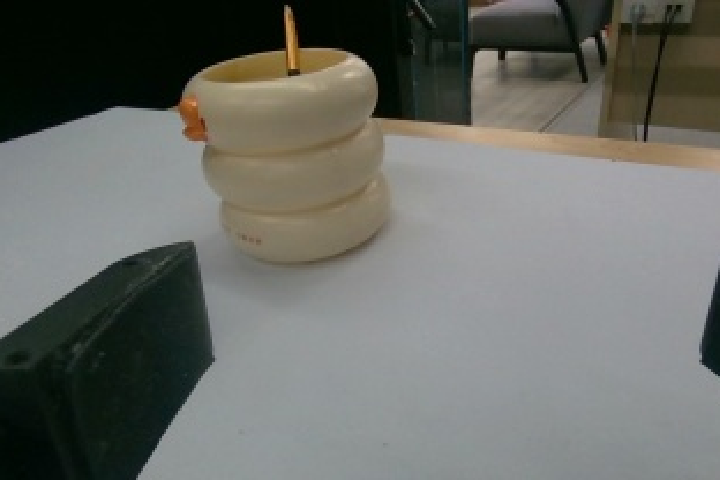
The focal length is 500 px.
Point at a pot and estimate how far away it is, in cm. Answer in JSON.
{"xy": [289, 151], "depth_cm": 24.6}
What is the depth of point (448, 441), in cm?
17.8
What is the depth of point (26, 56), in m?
0.940
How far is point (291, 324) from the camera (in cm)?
23.9
